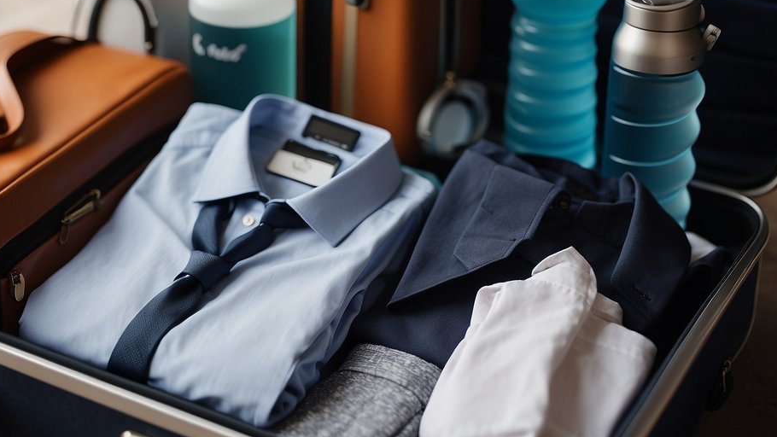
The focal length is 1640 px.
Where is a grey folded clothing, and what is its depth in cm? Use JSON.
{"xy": [365, 409], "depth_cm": 111.5}
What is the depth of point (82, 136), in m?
1.280
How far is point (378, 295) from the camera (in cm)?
121.0
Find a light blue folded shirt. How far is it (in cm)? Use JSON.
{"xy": [262, 288], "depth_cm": 117.8}
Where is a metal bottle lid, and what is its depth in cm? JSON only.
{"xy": [663, 31], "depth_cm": 123.2}
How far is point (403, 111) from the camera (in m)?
1.397
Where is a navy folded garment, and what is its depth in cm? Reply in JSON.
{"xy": [514, 240], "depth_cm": 116.5}
